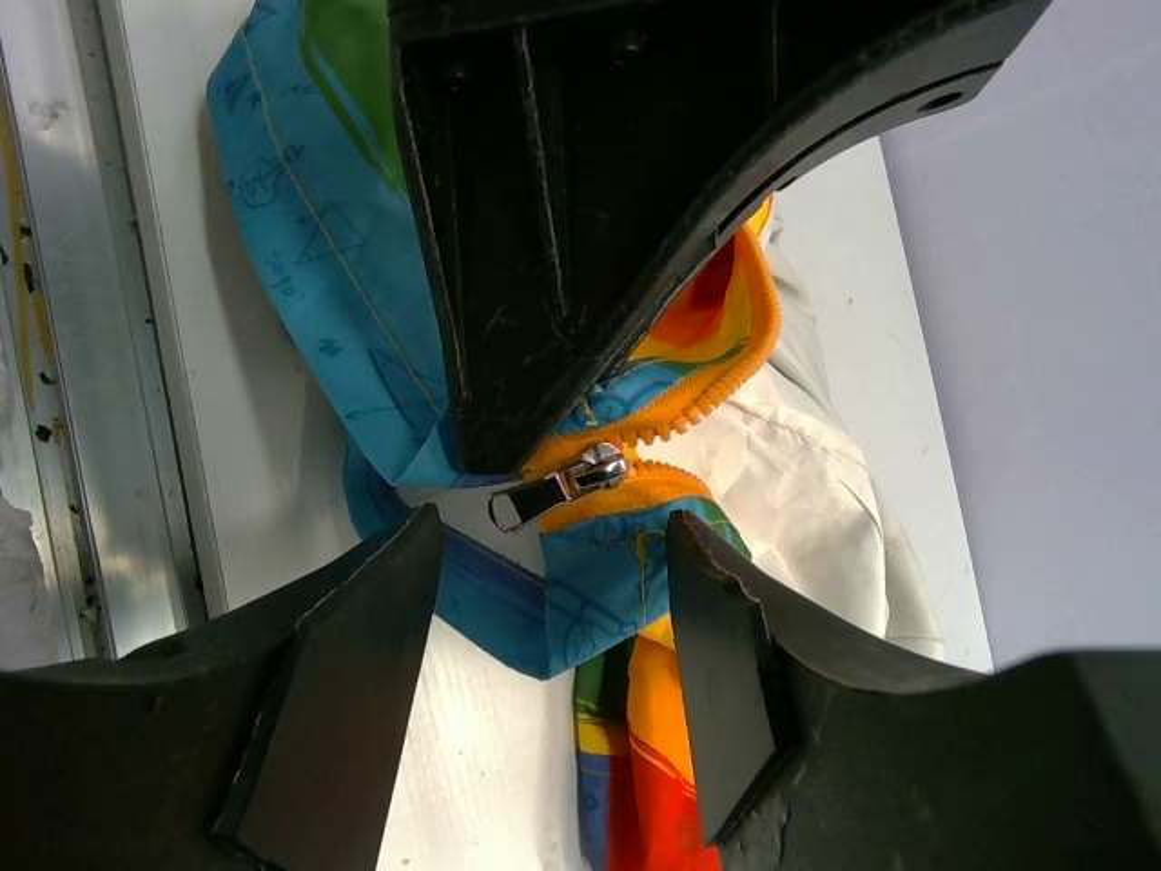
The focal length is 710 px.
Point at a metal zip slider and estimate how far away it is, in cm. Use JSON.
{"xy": [603, 467], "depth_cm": 14.3}
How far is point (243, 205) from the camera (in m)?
0.195
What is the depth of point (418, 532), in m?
0.128
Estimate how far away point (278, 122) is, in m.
0.196
